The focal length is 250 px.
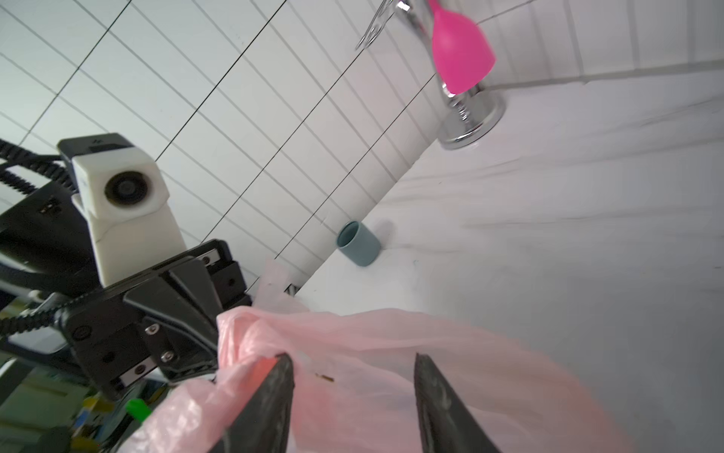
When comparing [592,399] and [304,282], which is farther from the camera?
[304,282]

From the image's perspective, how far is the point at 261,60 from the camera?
0.53m

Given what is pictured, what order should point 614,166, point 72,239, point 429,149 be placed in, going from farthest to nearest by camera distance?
point 429,149, point 614,166, point 72,239

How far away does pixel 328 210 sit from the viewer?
0.69 m

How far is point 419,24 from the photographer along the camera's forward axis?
0.48 m

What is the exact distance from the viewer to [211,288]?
0.530ft

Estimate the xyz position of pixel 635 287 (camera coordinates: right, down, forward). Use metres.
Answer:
(0.278, 0.056, 0.248)

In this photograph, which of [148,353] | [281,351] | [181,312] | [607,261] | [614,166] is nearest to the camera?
[281,351]

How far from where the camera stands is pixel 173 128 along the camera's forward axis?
0.52 metres

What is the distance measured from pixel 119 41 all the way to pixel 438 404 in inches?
26.83

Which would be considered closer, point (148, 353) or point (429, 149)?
point (148, 353)

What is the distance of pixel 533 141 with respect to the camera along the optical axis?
0.45 m

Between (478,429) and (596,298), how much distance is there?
0.30 metres

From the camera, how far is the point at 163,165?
53.8 cm

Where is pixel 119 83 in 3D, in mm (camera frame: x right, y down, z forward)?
(-433, -248, 471)

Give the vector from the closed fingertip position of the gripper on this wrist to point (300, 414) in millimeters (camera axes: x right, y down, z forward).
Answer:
(-20, 17, 3)

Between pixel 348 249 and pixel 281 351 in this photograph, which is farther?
pixel 348 249

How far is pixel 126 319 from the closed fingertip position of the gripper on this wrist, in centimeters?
14.9

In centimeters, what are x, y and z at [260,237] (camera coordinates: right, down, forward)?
(-23.7, 2.7, 65.8)

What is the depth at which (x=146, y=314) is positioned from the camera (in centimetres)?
15.1

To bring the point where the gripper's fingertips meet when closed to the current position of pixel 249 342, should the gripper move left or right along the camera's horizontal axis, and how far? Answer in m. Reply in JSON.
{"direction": "left", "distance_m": 0.044}

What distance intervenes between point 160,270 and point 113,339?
4.3cm

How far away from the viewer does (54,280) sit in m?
0.18

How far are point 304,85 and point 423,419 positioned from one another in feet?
2.04

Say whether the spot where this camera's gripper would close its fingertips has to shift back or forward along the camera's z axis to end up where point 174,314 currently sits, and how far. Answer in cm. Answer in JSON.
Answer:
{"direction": "forward", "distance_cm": 4.9}

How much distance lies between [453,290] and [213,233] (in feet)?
1.80

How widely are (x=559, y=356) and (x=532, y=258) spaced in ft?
0.37
